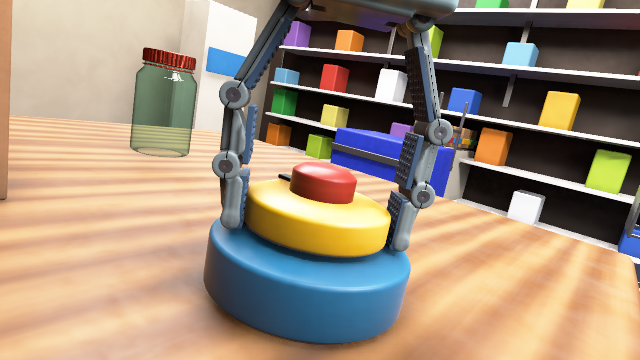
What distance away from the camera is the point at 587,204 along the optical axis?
10.501 feet

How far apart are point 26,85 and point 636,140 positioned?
545.8cm

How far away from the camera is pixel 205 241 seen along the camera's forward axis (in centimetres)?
29.6

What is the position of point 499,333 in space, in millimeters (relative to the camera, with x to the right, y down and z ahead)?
(116, 99, 244)

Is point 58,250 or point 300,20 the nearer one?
point 58,250

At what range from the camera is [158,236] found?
28.8 cm

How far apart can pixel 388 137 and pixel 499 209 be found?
1.68 meters

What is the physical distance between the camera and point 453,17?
3.59 metres

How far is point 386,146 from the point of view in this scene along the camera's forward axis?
2548 millimetres

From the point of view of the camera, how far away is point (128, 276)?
8.87 inches

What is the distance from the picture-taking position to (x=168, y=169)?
1.624 ft

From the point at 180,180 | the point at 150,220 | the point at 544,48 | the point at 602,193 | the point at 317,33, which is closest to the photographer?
the point at 150,220

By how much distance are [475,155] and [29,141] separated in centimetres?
347.9

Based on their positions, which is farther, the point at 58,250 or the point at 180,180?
the point at 180,180

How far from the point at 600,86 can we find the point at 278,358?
3852 millimetres

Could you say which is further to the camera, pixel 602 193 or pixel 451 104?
pixel 451 104

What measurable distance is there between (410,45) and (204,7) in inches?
129.05

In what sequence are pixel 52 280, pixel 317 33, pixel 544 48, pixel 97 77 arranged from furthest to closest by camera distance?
pixel 317 33 > pixel 97 77 > pixel 544 48 > pixel 52 280

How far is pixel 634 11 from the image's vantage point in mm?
2647

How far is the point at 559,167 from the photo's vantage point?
331.4cm

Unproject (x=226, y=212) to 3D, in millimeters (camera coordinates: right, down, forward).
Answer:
(-55, 19, 220)

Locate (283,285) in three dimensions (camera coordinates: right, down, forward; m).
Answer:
(-0.018, 0.052, 0.187)

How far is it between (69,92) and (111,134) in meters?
4.10
